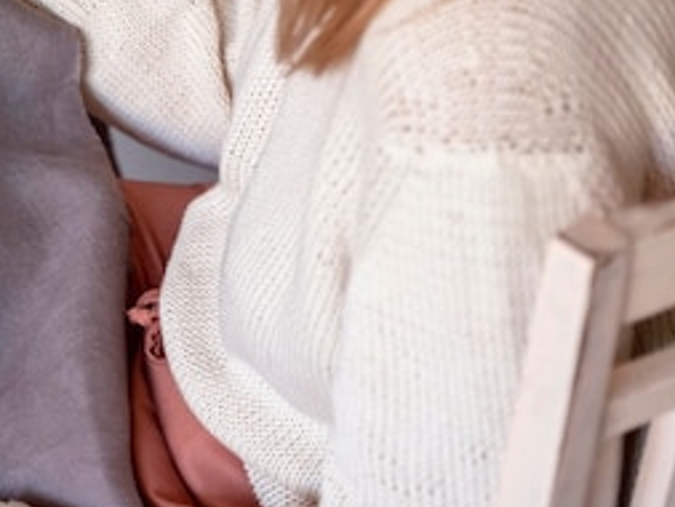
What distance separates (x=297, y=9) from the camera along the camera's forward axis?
859 mm

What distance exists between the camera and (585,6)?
809 mm

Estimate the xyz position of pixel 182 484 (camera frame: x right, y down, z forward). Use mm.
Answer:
(-83, 124, 1095)

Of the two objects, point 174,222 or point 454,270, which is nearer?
point 454,270

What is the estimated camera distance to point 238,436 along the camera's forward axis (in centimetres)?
104

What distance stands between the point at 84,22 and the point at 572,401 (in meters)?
0.59

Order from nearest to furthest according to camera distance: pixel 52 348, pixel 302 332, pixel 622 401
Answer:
pixel 622 401 → pixel 302 332 → pixel 52 348

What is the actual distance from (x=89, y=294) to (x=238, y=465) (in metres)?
0.14

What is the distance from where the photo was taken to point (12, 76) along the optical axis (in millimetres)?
1179

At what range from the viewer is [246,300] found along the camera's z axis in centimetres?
96

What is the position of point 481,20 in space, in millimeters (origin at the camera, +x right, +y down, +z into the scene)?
(56, -90, 790)

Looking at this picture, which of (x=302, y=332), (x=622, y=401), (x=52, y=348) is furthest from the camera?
(x=52, y=348)

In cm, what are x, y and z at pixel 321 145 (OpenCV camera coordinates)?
(-1, -5, 89)

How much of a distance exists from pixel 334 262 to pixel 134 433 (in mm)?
284

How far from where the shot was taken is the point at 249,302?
954 mm

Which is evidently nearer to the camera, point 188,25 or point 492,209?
point 492,209

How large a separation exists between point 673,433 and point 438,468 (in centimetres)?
9

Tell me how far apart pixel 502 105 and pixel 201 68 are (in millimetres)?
473

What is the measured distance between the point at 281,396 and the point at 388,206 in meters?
0.24

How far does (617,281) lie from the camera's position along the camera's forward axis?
0.68 m

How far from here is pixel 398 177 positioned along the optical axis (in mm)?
781

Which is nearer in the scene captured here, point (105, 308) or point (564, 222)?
point (564, 222)

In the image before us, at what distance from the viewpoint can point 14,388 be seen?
110cm
